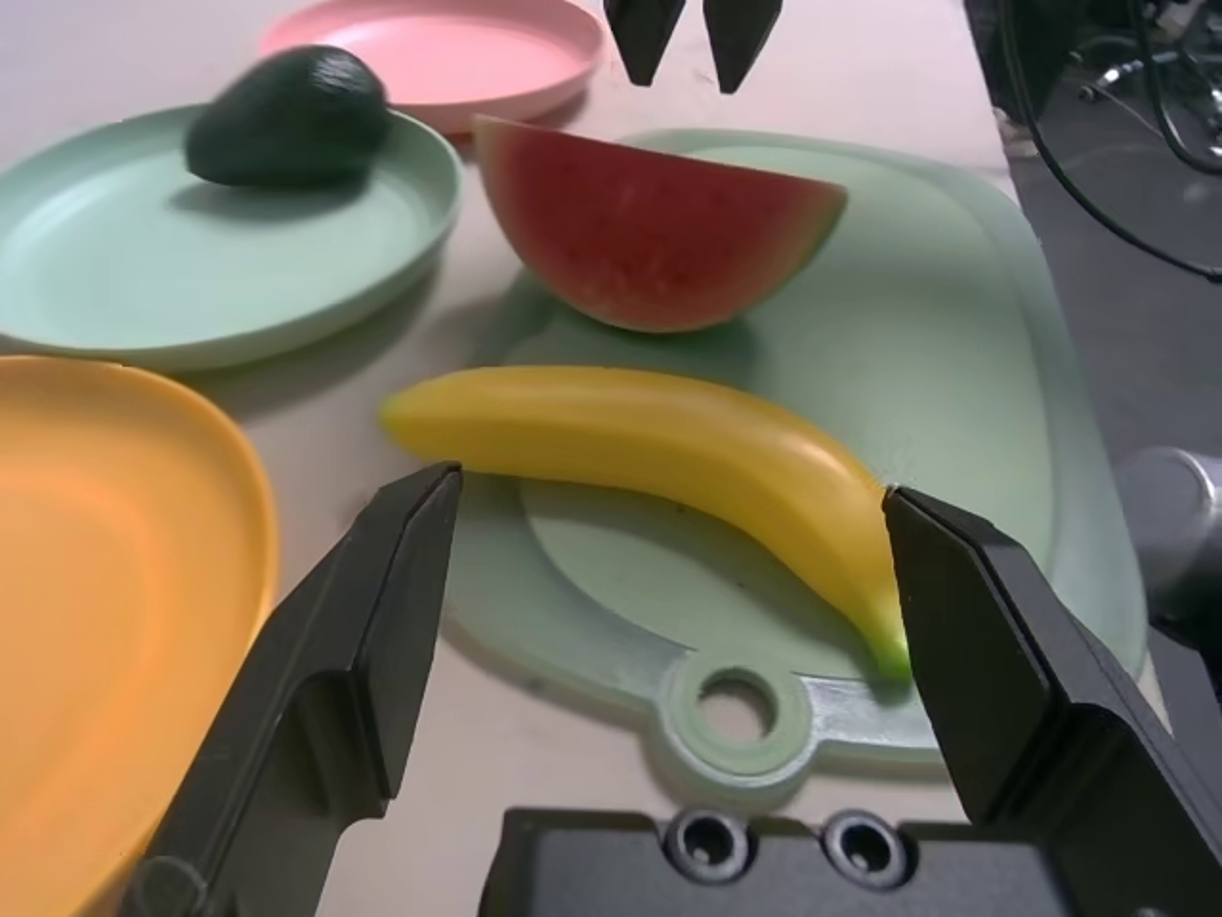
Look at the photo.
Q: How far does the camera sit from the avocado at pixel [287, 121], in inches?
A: 12.8 in
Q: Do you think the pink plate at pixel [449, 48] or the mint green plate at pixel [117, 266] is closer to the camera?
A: The mint green plate
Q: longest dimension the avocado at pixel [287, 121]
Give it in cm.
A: 8.5 cm
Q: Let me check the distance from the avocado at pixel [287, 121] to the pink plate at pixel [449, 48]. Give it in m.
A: 0.199 m
